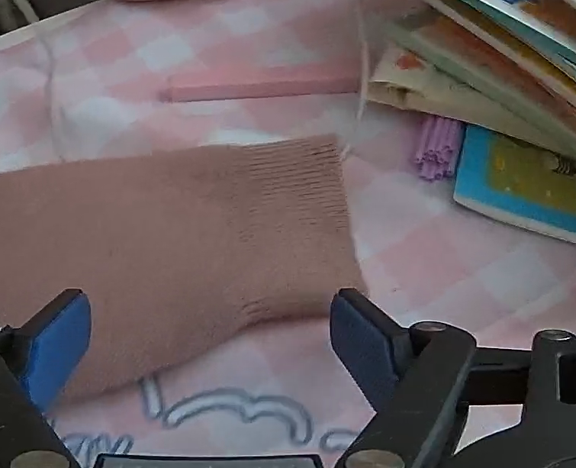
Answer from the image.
which is deeper the point at (x=6, y=40) or the point at (x=542, y=149)
the point at (x=6, y=40)
What distance is there between the point at (x=542, y=149) and the point at (x=166, y=382) (cm)?
16.3 centimeters
Estimate the distance from the camera to the point at (x=255, y=390). Report lengths in cm.
16.6 centimeters
Estimate, in the real 3D scene, the distance from the point at (x=255, y=390) to the point at (x=538, y=302). Report lengths in cm.
9.5 centimeters
The point at (x=276, y=24) from the point at (x=6, y=40), distance (cm)?
16.4 centimeters
